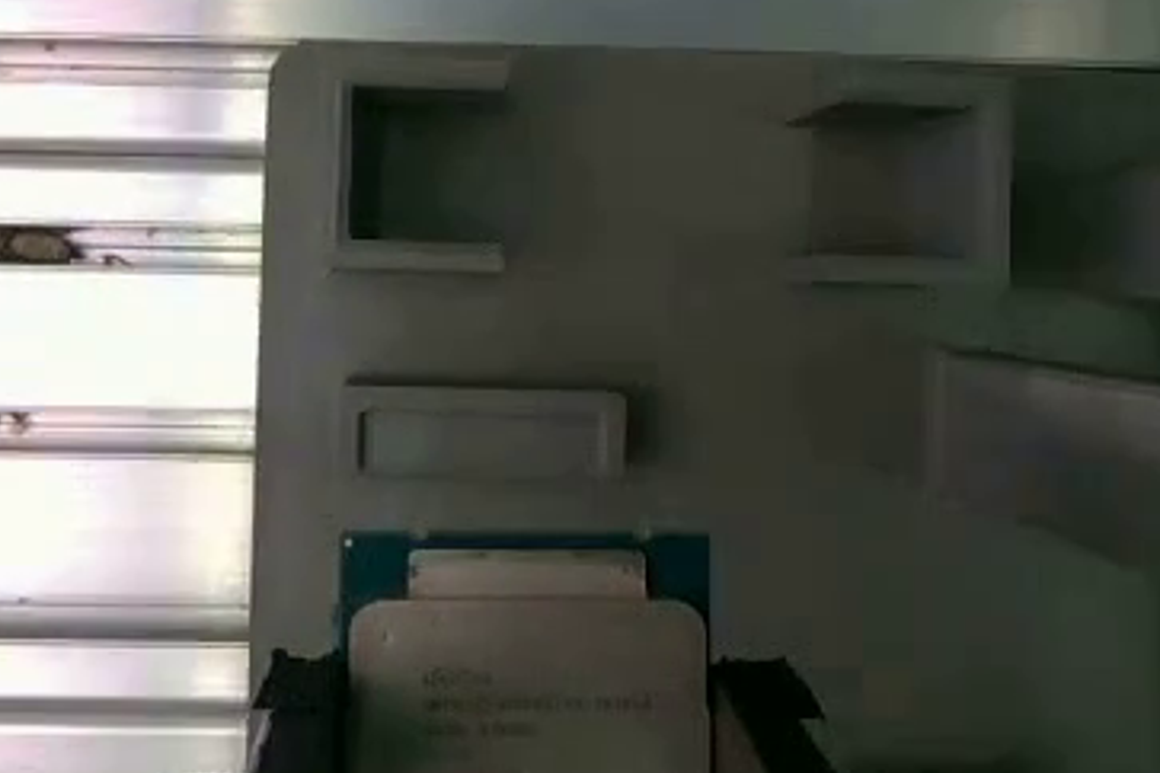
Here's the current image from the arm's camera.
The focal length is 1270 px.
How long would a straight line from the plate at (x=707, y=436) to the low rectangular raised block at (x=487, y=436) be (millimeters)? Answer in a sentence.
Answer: The low rectangular raised block at (x=487, y=436) lies at a distance from the plate at (x=707, y=436) of about 49 mm.
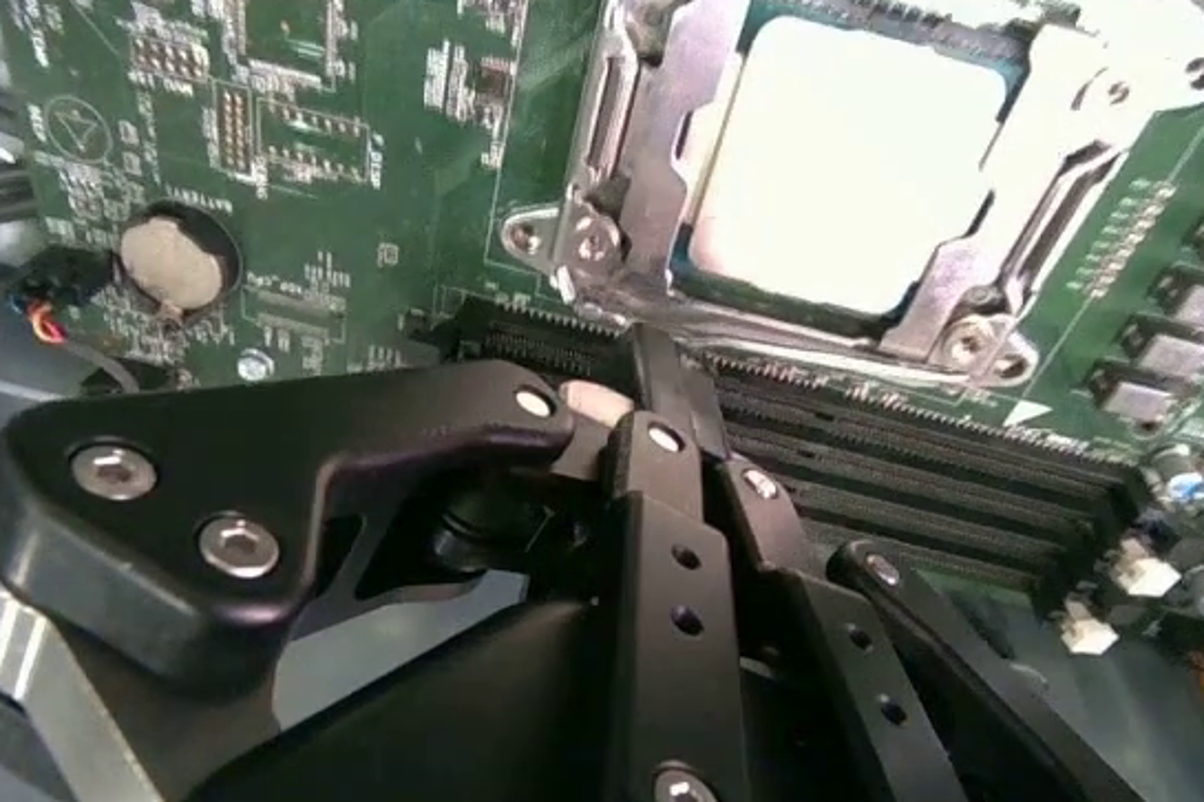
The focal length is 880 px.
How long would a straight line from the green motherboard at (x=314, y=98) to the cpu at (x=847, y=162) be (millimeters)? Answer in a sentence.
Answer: The cpu at (x=847, y=162) lies at a distance from the green motherboard at (x=314, y=98) of about 91 mm.
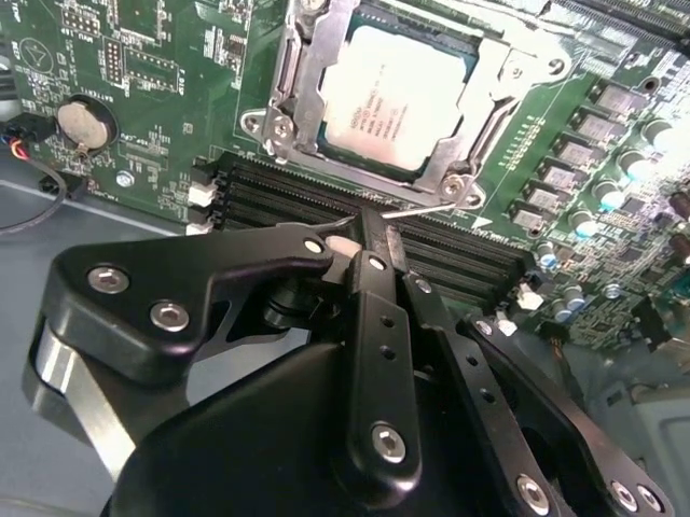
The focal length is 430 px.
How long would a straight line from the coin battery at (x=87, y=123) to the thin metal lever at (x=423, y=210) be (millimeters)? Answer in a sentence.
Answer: The thin metal lever at (x=423, y=210) lies at a distance from the coin battery at (x=87, y=123) of about 143 mm.
